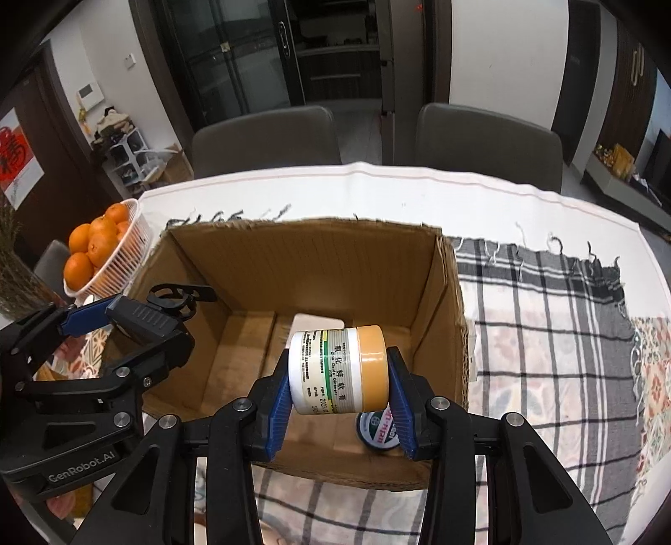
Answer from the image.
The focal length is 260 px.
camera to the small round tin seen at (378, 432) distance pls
196 millimetres
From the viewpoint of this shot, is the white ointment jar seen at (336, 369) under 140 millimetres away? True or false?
True
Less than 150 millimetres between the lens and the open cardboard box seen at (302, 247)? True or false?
False
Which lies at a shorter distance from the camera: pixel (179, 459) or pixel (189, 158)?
Pixel (179, 459)
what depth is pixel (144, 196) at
560 millimetres
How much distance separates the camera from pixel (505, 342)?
250 millimetres
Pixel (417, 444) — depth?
61 millimetres
